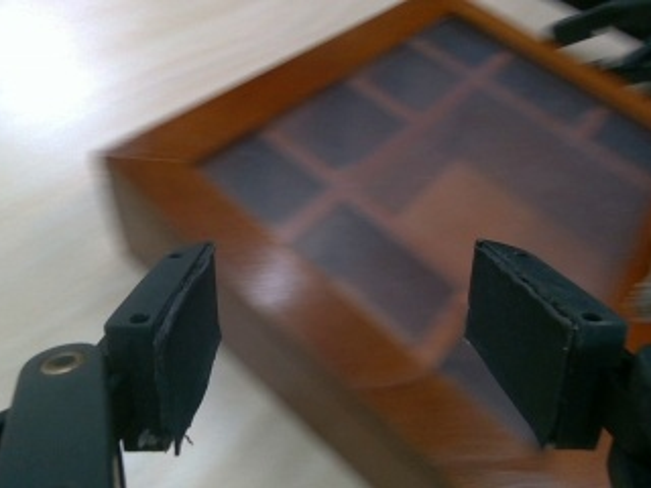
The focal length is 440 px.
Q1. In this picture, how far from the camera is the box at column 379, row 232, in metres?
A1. 0.178 metres, roughly.

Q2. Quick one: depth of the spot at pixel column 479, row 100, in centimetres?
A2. That's 24.8 centimetres.

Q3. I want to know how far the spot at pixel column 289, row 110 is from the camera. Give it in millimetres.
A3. It's roughly 202 millimetres from the lens.

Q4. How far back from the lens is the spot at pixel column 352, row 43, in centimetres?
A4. That's 24.3 centimetres.

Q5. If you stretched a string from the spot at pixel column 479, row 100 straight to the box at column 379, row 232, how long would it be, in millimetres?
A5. Straight line: 120 millimetres.

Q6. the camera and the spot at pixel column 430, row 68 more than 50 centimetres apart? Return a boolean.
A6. false

